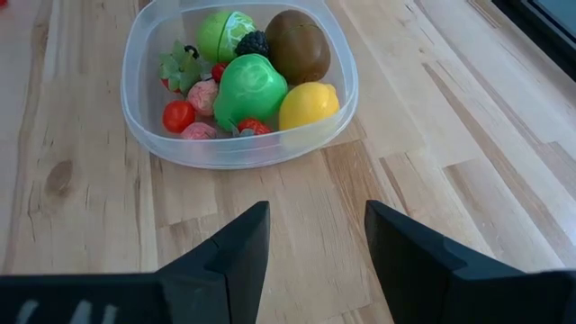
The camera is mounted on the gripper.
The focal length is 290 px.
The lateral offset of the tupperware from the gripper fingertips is 12.6 centimetres left.
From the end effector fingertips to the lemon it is 11.4 centimetres.
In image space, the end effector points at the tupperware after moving up.
